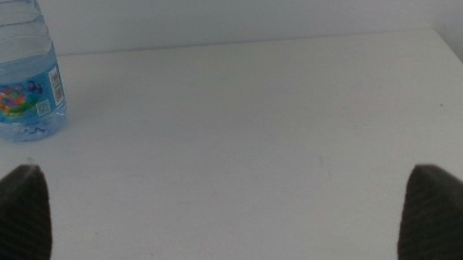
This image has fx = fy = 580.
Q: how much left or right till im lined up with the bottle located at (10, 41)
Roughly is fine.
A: It comes to 16 cm to the left.
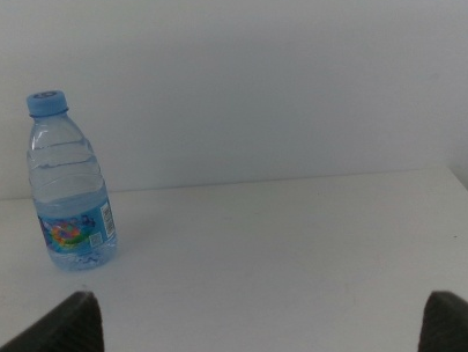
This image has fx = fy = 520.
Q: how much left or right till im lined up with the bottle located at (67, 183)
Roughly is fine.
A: It comes to 16 cm to the left.
